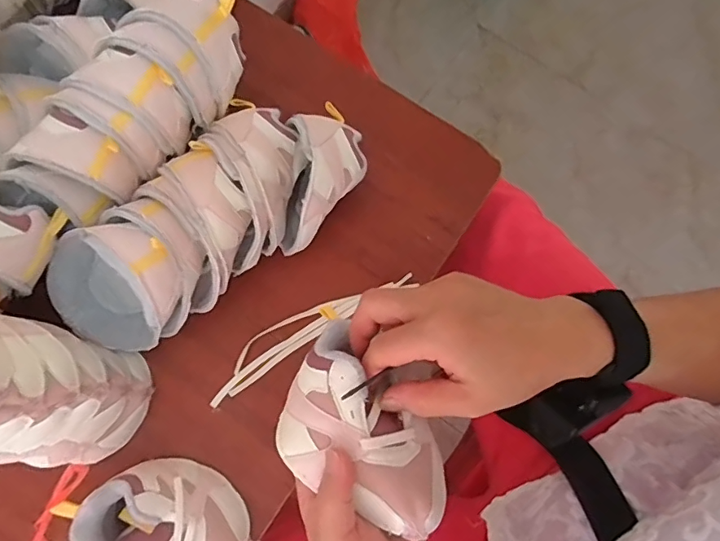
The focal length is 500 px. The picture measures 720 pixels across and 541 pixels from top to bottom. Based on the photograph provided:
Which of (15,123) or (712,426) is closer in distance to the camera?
(712,426)

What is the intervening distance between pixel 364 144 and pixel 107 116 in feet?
0.79

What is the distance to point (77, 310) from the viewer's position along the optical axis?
0.46 m

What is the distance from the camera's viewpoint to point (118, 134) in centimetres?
41.6

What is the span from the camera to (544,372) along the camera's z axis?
0.28 metres

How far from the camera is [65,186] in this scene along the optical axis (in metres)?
0.41

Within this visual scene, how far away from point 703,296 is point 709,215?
0.91m

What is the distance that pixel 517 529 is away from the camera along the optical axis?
1.263 ft

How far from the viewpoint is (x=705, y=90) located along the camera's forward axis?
1215mm

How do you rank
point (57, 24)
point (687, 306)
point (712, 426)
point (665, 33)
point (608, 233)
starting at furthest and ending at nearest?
point (665, 33) → point (608, 233) → point (57, 24) → point (712, 426) → point (687, 306)

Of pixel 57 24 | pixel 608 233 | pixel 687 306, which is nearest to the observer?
pixel 687 306

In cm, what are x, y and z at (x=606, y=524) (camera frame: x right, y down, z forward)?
(16.9, 17.4, 34.3)

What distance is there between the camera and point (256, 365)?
47.7cm

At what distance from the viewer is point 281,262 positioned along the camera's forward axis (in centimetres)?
49.0

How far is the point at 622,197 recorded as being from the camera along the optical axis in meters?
1.06

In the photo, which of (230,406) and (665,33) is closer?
(230,406)

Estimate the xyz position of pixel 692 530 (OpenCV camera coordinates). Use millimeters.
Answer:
(170, 133, 257)

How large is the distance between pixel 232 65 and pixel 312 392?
31.7 cm

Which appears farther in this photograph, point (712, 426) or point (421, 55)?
point (421, 55)

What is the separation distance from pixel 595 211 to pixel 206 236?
0.89m

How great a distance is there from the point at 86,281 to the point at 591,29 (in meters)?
1.19

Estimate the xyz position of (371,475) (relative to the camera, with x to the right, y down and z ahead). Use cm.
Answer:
(0.7, 12.0, 29.4)

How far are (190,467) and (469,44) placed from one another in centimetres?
106.5
